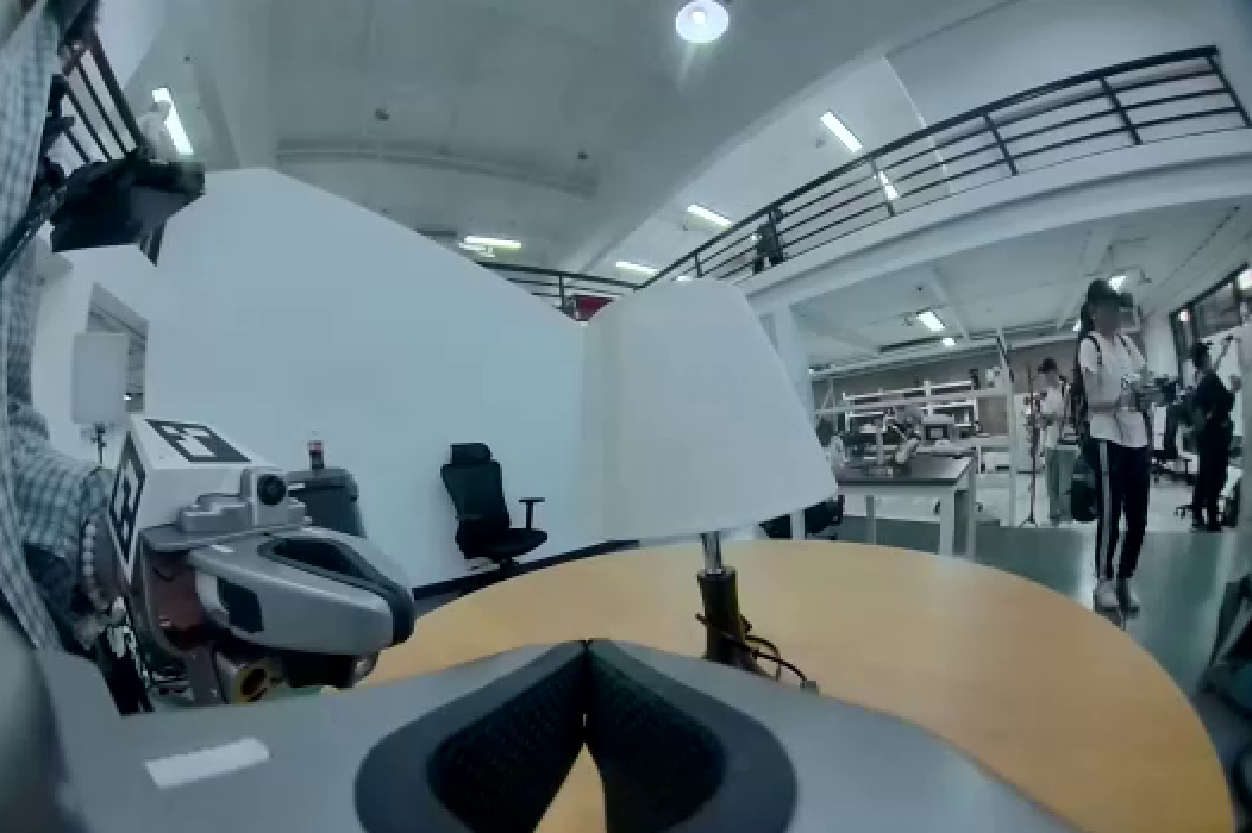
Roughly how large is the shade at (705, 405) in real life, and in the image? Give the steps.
True size ~ 13.3 cm
Edges: (583, 430), (791, 389)
Size in pixels = sqrt((791 - 583)**2 + (430 - 389)**2) = 212 px
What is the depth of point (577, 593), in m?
0.612
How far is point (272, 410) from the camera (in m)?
1.739
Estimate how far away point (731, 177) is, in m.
4.244
